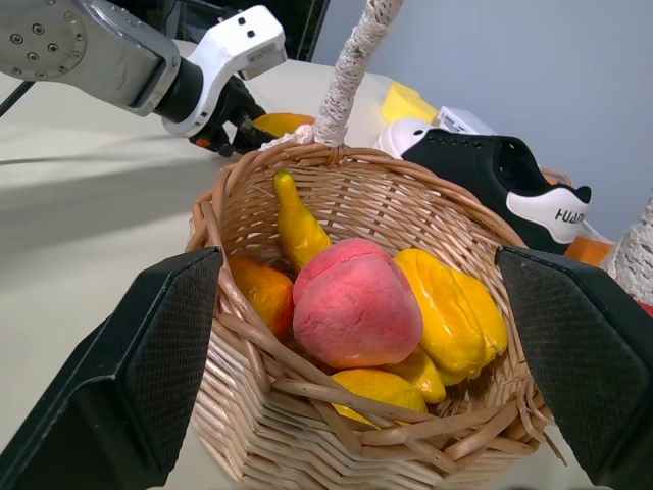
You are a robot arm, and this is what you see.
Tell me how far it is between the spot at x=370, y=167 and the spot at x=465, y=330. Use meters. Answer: 0.124 metres
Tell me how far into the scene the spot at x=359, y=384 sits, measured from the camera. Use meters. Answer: 0.198 metres
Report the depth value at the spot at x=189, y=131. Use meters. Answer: 0.329 metres
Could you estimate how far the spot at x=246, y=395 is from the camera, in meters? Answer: 0.154 metres
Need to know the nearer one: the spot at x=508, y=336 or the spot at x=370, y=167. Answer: the spot at x=508, y=336
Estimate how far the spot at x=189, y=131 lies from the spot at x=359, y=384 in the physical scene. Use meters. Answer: 0.244 metres
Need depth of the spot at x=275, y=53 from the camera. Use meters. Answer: 0.321 metres
